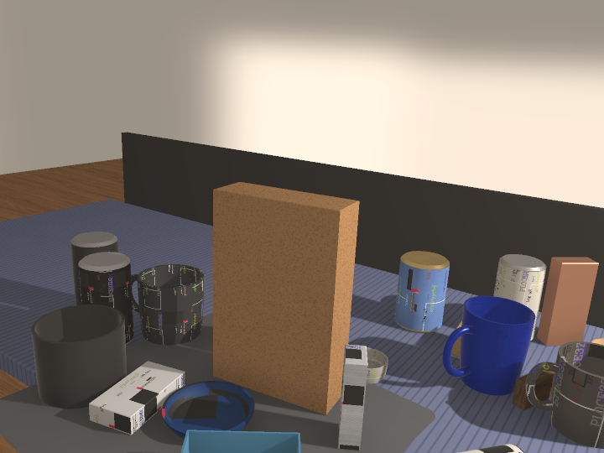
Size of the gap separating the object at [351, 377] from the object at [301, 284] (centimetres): 2.1
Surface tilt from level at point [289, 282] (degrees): 90
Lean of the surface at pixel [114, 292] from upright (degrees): 0
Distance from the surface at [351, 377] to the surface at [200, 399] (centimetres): 20.1
